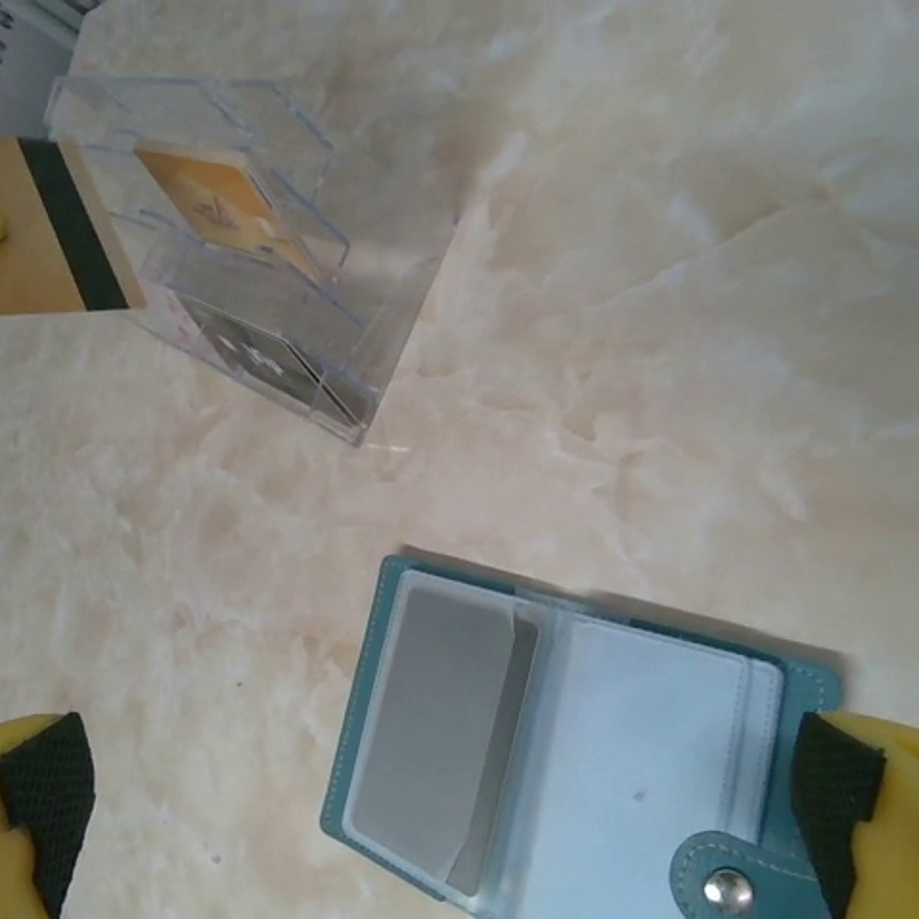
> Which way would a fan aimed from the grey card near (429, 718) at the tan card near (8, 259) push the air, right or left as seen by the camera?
Left.
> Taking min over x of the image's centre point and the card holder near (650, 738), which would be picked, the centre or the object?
The centre.
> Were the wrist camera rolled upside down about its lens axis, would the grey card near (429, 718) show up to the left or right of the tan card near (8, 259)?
Left.
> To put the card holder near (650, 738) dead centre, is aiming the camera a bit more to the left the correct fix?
No.
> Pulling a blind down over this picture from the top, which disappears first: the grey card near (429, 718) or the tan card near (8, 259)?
The tan card.
